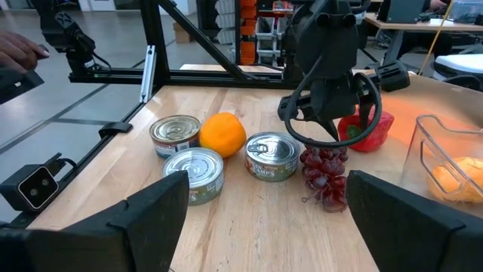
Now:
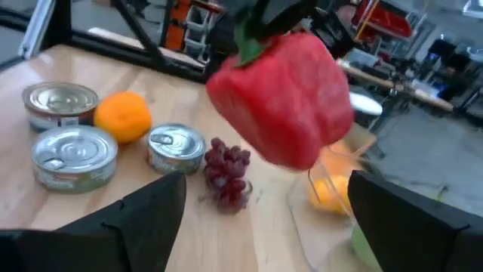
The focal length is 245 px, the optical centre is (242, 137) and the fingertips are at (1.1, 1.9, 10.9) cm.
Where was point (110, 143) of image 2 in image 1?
[216, 158]
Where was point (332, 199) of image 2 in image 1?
[461, 186]
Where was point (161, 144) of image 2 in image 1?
[257, 153]
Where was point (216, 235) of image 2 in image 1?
[327, 233]
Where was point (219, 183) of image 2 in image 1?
[321, 183]
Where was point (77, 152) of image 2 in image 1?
[193, 170]
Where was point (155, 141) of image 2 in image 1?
[252, 151]
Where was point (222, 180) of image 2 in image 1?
[322, 179]
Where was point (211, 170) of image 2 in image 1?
[310, 170]
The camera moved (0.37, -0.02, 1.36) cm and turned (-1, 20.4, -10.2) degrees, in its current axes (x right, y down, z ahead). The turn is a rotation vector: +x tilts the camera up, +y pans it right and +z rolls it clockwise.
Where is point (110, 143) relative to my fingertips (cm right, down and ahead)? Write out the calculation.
Match in image 1: (216, 158)
Lens distortion: small
With the camera's turn undone = (216, 158) rotated by (1, -20.4, 10.2) degrees = (117, 142)
Disparity in x = 117 - 110 = 7 px, too small to triangulate
Estimated depth ≈ 30.6 cm
Right of the camera ≈ -16.7 cm
Down from the camera ≈ 0.8 cm
Offset = (right, down, depth) - fingertips = (-16.7, 0.8, 30.6) - (1.1, 1.9, 10.9) = (-17.8, -1.1, 19.7) cm
Between the fingers? no
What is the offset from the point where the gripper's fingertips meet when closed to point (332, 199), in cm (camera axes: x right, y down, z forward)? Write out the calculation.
Match in image 1: (461, 186)
Lens distortion: small
With the camera's turn undone = (461, 186) rotated by (1, -20.4, 10.2) degrees = (329, 196)
Disparity in x = 329 - 332 = -3 px, too small to triangulate
Estimated depth ≈ 31.5 cm
Right of the camera = (x - centre x) × depth / focal length = (332 - 242) × 31.5 / 245 = 11.6 cm
Down from the camera = (y - centre y) × depth / focal length = (199 - 137) × 31.5 / 245 = 8.0 cm
Offset = (right, down, depth) - fingertips = (11.6, 8.0, 31.5) - (1.1, 1.9, 10.9) = (10.5, 6.1, 20.6) cm
Between the fingers? no
